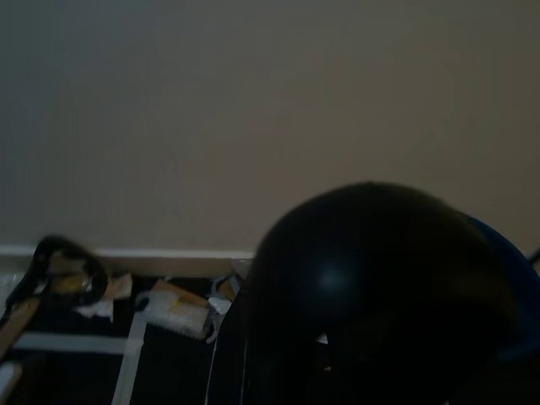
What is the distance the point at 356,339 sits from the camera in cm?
6.5

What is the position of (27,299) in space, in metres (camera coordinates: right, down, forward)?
(-0.463, 0.195, 0.659)

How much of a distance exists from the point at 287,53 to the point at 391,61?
0.120m

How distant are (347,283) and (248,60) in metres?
0.364

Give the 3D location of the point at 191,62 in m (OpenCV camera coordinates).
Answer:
(-0.086, -0.154, 0.387)

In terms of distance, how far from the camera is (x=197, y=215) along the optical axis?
0.592m

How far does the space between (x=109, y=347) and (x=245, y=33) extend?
0.588 m

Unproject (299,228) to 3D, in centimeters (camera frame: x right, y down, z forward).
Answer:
(0.7, 0.7, 8.2)

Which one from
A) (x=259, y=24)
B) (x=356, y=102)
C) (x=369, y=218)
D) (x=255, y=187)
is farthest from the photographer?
(x=255, y=187)

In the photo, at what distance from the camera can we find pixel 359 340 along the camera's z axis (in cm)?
6.5

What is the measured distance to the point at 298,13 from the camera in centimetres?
34.9

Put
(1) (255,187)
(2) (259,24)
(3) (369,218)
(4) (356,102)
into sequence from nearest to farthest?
(3) (369,218)
(2) (259,24)
(4) (356,102)
(1) (255,187)

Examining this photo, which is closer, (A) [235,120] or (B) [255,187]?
(A) [235,120]

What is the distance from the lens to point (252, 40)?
0.369 m

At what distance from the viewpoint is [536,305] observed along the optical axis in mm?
500

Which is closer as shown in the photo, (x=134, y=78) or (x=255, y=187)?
(x=134, y=78)

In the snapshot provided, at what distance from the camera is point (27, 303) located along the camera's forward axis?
656 mm

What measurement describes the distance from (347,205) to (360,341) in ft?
0.097

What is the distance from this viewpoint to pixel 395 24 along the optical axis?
35.6 centimetres

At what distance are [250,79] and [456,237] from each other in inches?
14.46

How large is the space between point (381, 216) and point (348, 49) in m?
0.352

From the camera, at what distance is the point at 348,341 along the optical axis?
2.59 inches

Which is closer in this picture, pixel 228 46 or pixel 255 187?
pixel 228 46
